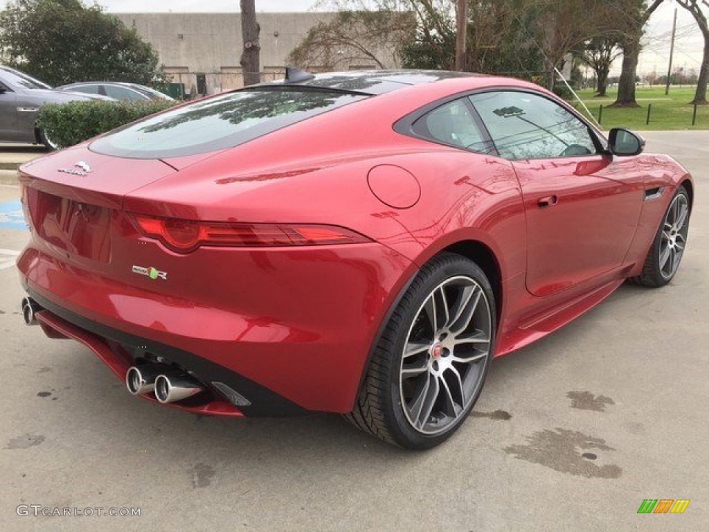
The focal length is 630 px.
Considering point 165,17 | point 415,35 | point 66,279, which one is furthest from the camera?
point 165,17

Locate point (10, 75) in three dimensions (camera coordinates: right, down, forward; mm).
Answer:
(-5990, -3305, 10938)

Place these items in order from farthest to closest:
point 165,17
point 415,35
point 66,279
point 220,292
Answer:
point 165,17, point 415,35, point 66,279, point 220,292

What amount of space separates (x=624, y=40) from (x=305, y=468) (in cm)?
3184

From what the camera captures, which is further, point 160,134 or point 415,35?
point 415,35

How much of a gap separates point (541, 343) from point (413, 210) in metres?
1.80

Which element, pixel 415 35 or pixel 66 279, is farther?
pixel 415 35

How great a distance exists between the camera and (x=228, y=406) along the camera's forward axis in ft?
7.35

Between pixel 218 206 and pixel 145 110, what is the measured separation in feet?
29.2

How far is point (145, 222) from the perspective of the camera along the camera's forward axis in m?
2.09

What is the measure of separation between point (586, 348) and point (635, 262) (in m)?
0.92

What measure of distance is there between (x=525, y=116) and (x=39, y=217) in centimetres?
237

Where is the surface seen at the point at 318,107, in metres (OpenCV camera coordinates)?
(-0.16, -0.68, 2.71)

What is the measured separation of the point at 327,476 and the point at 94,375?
148 centimetres

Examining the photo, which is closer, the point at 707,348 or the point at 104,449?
the point at 104,449

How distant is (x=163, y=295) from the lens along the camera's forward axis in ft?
7.03

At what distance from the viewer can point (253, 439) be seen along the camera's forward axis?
2.67 metres

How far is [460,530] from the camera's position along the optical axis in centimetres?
214

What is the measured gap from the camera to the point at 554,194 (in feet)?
10.1

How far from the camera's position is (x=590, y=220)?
3.40 metres

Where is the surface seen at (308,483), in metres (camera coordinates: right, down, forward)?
(-0.18, 0.83, 2.39)

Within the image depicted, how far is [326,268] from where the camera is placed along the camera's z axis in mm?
2066

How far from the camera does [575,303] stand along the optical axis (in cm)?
358
